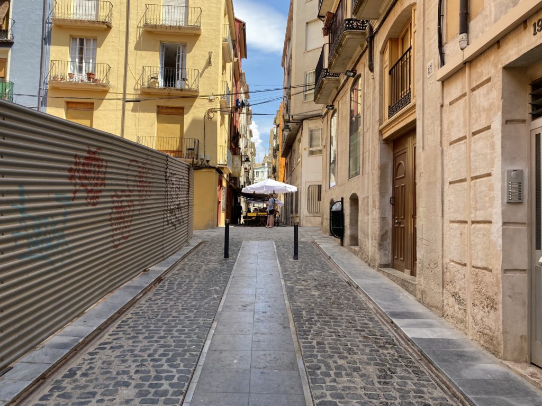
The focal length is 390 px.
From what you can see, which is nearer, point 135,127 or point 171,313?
point 171,313

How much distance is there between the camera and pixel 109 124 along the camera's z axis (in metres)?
20.7

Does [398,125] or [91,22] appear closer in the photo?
[398,125]

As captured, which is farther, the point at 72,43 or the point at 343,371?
the point at 72,43

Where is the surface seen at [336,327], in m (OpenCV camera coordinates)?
(0.87, 1.66, 5.22)

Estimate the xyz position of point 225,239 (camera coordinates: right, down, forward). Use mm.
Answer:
(-1169, 951, 10125)

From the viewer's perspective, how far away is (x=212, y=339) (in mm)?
4773

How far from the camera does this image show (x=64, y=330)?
4652mm

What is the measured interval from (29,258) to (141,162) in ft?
13.3

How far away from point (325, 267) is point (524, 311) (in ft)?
18.1

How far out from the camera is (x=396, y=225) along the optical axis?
8.54m

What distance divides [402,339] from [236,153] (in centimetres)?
2824

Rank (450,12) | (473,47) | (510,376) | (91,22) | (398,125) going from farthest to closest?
(91,22) → (398,125) → (450,12) → (473,47) → (510,376)

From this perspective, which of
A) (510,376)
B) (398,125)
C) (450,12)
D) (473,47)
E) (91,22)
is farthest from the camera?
(91,22)

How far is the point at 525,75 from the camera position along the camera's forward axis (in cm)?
425

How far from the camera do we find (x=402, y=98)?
789 centimetres

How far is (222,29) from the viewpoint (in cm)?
2162

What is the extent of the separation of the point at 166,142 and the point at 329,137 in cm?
904

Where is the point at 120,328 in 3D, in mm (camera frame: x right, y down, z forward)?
(-1949, 1620, 5070)

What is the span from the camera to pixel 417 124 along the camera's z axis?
6547 mm

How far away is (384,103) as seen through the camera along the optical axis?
904 centimetres

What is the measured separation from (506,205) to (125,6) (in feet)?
73.3

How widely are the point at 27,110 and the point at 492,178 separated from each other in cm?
512
